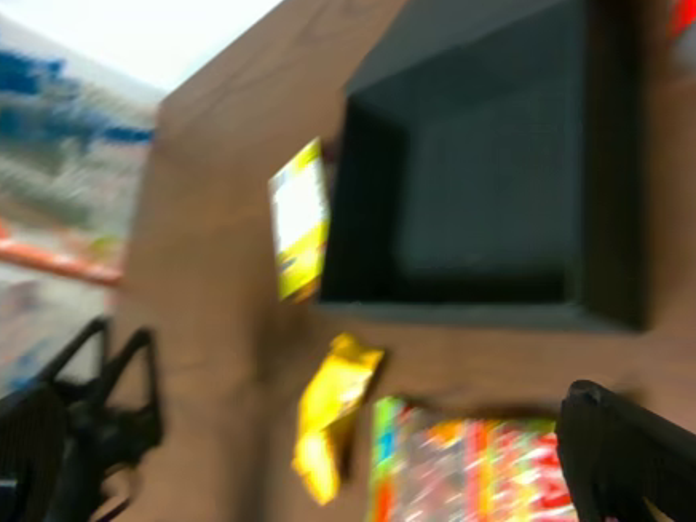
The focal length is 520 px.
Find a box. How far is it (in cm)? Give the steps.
Pixel: (487, 225)
Edge pixels: (342, 138), (639, 138)
Span in the image = 639 − 342 = 297 px
Physical span ≈ 20.7 cm
Distance = focal length × physical span / span in the image = 520 × 20.7 / 297 = 36.2 cm
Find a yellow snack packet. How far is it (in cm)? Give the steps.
Pixel: (334, 393)
Edge pixels: (305, 486), (354, 340)
Span in the image = √((354 − 305)² + (486 − 340)²) = 154 px
Physical span ≈ 13.9 cm
Distance = focal length × physical span / span in the image = 520 × 13.9 / 154 = 46.9 cm
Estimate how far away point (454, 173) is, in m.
0.41
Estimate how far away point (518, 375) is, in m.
0.33
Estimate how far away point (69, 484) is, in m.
0.38
